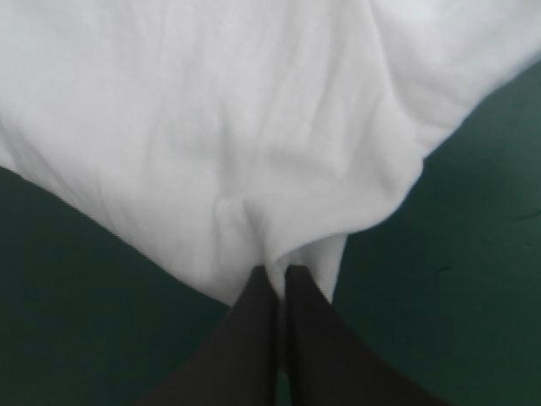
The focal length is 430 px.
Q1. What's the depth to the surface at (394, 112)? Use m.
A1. 0.124m

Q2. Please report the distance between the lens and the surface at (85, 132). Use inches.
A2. 6.0in

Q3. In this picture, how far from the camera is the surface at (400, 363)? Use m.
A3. 0.168m

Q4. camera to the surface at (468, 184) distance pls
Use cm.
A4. 13.9cm

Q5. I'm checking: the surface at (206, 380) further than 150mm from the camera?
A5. No

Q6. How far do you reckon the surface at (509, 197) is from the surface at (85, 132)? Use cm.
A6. 14.4cm

